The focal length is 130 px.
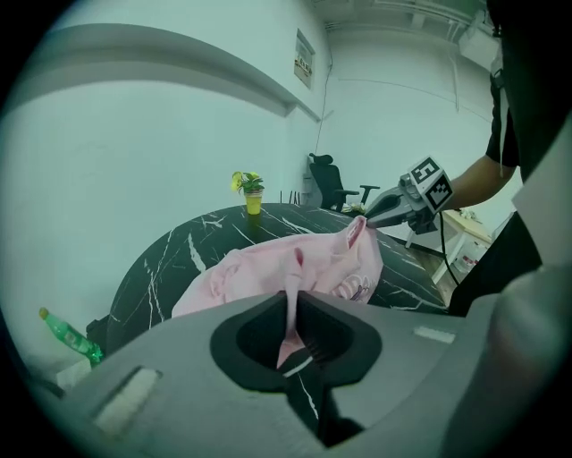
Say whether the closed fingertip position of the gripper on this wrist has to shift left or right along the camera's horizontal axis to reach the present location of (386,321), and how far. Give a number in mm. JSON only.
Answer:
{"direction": "right", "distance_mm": 42}

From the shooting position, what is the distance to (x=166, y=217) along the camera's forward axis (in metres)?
0.54

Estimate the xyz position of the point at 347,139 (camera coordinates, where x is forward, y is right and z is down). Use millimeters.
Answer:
(1499, 760, -1104)

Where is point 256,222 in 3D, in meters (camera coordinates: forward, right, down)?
(0.468, -0.115, -0.010)

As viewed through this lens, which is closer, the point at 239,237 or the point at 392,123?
the point at 239,237

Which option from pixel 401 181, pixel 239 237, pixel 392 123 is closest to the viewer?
pixel 401 181

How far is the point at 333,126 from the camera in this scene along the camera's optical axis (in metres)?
1.50

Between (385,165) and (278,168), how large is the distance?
135.3cm

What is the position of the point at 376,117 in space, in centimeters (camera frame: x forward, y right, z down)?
(123.6, 110.0, -134.4)

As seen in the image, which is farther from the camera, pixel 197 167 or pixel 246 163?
pixel 246 163

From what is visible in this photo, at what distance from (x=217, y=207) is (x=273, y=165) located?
2.252 feet

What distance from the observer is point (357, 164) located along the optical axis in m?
1.56

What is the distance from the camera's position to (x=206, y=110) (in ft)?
1.71

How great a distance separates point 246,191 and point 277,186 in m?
0.96

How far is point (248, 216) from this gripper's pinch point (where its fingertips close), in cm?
43.7

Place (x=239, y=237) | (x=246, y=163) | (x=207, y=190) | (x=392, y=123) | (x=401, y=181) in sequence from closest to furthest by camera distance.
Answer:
(x=401, y=181), (x=239, y=237), (x=207, y=190), (x=246, y=163), (x=392, y=123)

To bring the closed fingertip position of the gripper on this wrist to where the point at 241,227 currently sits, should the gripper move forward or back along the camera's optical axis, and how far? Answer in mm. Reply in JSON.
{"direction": "forward", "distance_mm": 316}

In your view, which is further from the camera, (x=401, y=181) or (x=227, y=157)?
(x=227, y=157)

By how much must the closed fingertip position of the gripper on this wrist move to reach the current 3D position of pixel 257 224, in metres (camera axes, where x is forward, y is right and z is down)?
(0.344, -0.113, -0.057)

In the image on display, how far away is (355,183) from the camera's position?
1.66 metres

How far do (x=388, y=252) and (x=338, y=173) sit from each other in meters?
1.55

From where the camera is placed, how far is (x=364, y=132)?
54.37 inches

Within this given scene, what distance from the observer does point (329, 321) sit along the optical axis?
65 mm

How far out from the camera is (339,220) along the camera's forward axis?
535 millimetres

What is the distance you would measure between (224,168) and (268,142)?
498mm

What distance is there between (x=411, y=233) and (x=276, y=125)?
7.147 feet

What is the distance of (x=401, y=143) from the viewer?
1.23m
